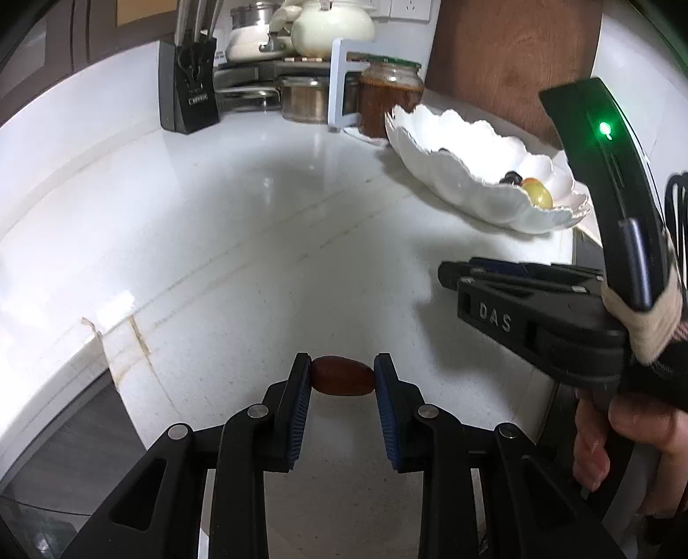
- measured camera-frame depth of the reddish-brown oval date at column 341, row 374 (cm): 11.1
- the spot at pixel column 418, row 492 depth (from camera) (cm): 10.2
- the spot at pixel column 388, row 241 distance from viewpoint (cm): 22.6
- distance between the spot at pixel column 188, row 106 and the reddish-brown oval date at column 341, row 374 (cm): 55.5
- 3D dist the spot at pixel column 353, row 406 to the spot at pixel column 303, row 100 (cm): 48.1
